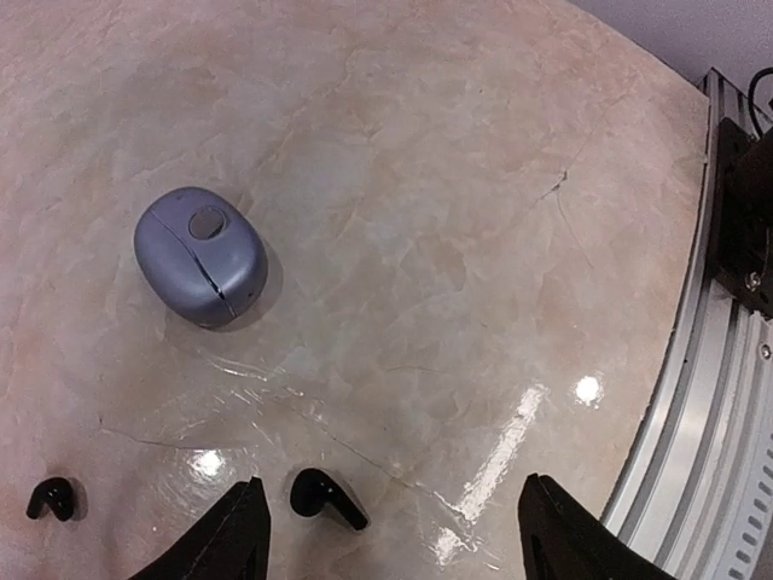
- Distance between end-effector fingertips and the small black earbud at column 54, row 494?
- Around 140 mm, I'd say.
